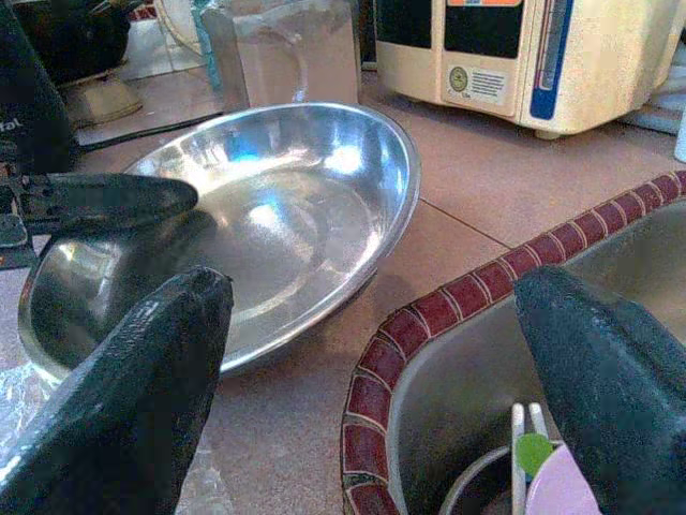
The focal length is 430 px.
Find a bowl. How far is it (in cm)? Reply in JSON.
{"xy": [268, 219], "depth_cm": 23.8}
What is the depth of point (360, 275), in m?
0.144
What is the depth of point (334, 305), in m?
0.141
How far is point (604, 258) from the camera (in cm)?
25.1
